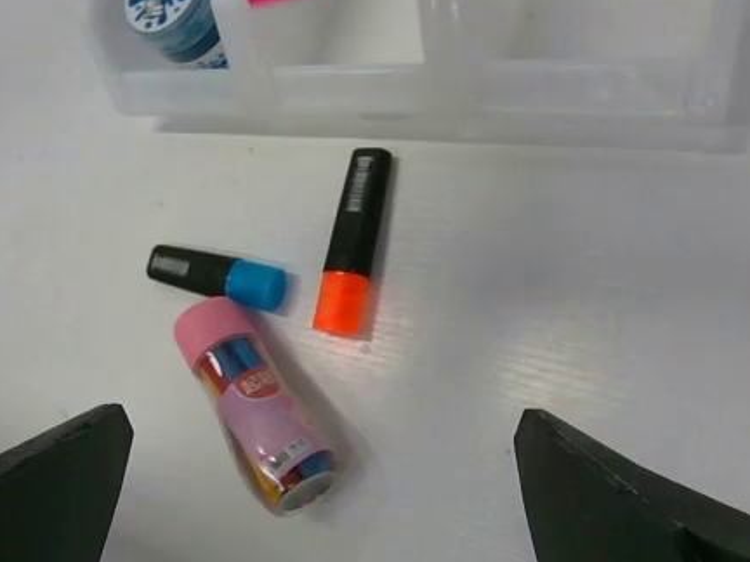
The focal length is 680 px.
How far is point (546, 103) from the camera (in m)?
0.31
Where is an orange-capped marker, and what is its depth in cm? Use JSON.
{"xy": [348, 280], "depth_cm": 36.4}
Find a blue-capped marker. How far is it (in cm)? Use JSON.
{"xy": [254, 285], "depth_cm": 39.2}
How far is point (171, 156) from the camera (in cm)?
46.3
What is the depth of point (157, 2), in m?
0.39
